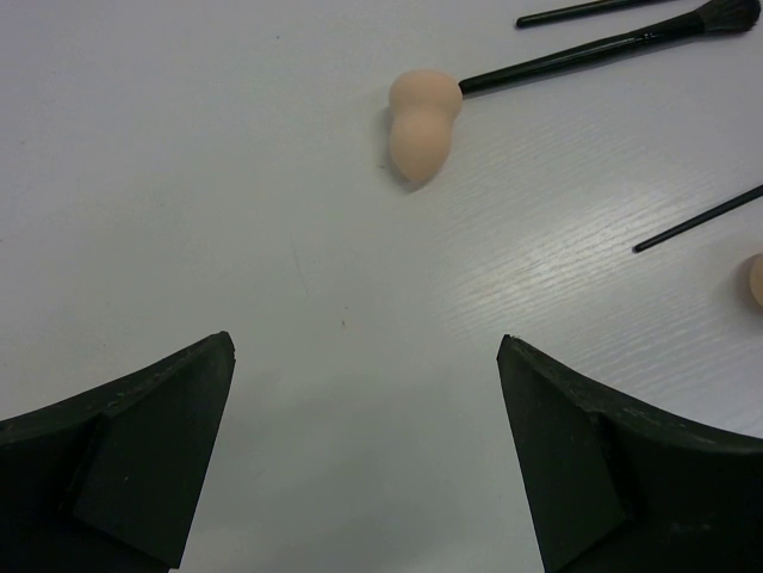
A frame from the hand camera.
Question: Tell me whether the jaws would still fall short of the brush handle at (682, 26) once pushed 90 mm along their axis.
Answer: Yep.

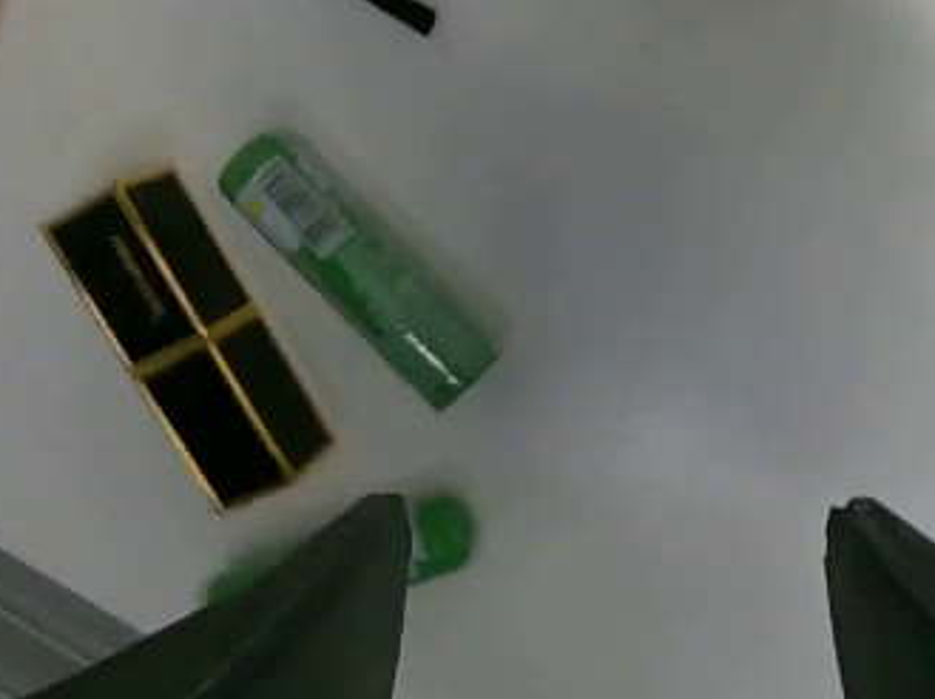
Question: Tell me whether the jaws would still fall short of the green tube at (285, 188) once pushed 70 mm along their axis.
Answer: Yep.

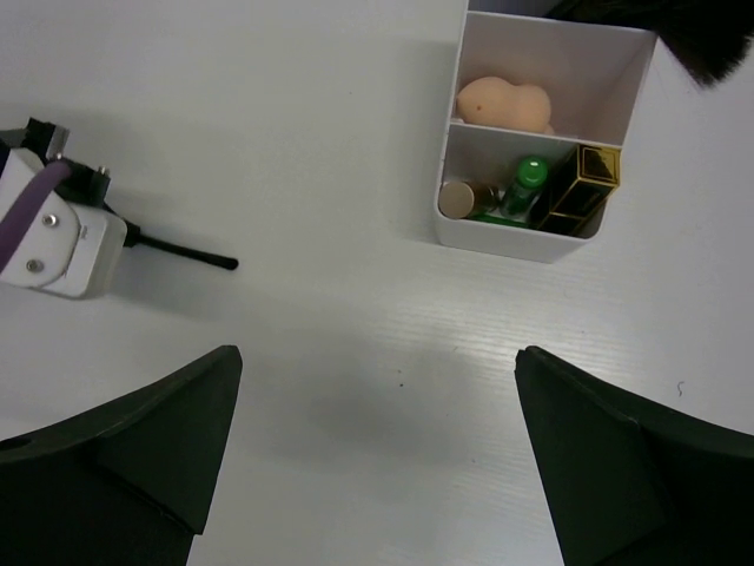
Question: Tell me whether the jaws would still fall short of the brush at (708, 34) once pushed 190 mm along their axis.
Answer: Nope.

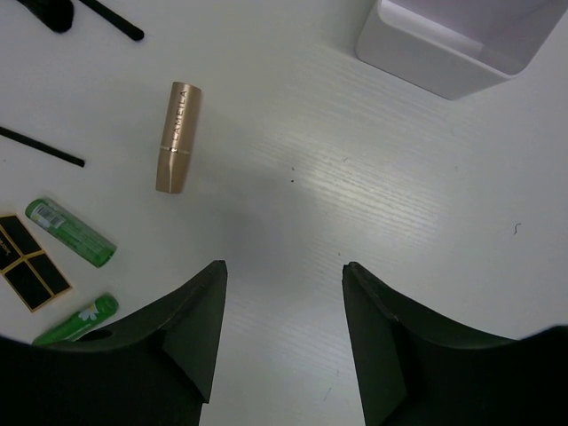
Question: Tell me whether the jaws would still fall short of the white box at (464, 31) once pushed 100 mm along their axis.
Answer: Yep.

